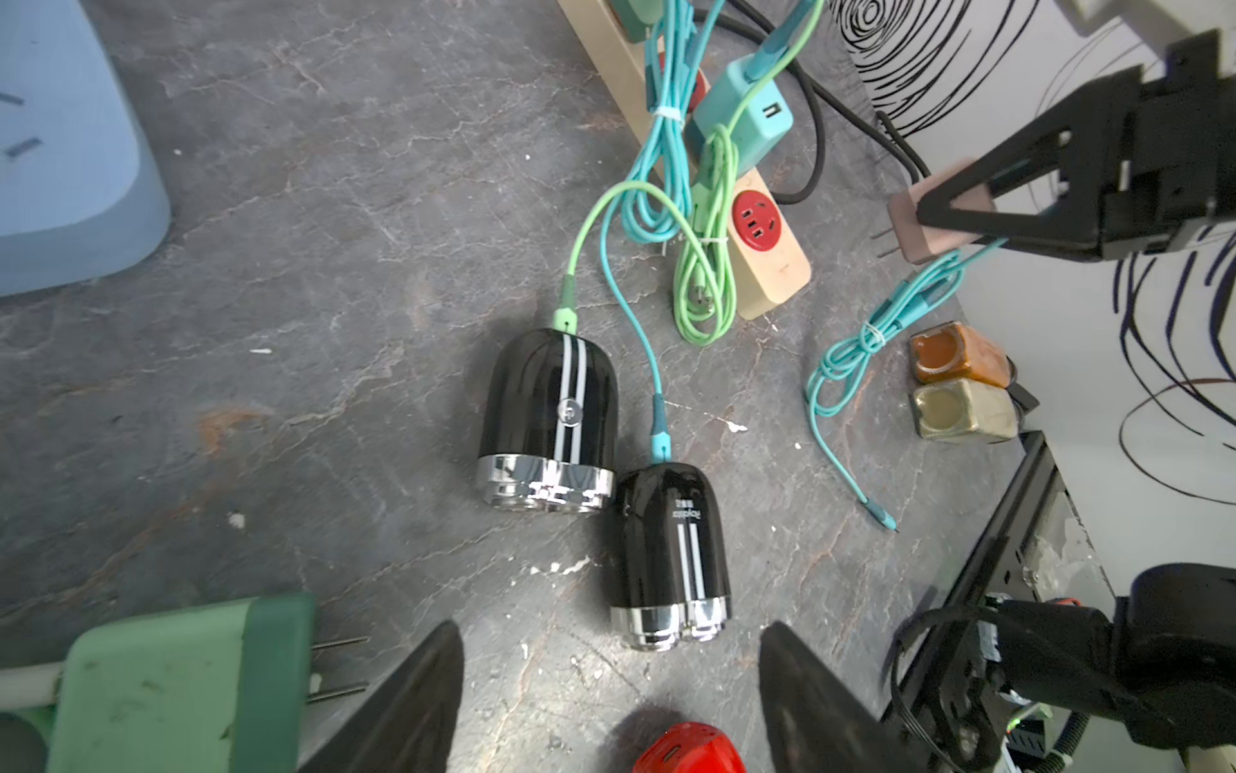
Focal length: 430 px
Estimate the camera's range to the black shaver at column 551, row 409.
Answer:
About 165 mm.
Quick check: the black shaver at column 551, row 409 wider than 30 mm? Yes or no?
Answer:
Yes.
